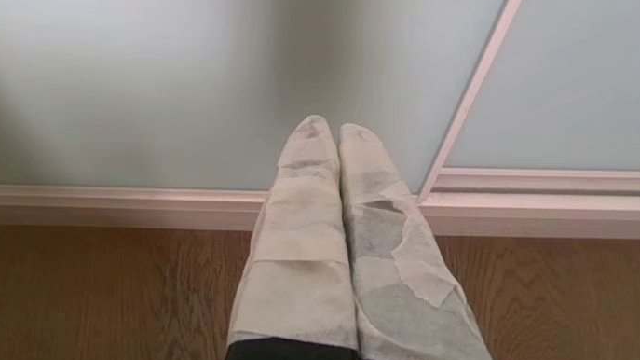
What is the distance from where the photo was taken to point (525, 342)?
2.600 ft

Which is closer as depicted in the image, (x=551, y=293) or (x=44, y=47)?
(x=44, y=47)

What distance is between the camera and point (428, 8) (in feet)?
1.623

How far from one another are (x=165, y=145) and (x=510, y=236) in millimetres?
493

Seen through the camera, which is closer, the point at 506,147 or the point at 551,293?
the point at 506,147

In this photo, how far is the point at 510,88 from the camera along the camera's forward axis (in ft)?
1.925

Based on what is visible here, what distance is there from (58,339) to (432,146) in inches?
20.44

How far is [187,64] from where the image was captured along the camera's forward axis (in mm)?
549

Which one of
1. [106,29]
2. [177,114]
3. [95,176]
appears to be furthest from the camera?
[95,176]

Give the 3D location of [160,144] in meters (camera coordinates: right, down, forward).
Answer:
(-0.181, -0.041, 0.669)

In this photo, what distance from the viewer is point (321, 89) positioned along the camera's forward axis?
58.6 cm

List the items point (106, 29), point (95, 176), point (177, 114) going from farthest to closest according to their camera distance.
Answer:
point (95, 176)
point (177, 114)
point (106, 29)

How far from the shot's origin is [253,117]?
0.626m

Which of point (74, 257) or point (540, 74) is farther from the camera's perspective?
point (74, 257)

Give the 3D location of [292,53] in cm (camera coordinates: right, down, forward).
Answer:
(-2.5, -11.4, 53.8)

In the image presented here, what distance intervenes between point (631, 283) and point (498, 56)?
18.77 inches

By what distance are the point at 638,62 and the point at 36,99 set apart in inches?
22.88

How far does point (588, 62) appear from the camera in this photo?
0.560 m

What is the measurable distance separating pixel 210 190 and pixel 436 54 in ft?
1.178

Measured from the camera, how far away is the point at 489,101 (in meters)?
0.602

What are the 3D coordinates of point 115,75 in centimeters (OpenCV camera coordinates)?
(-19.7, -10.1, 56.2)

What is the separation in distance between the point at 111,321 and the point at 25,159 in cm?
23.2

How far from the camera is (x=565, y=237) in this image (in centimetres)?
86.4
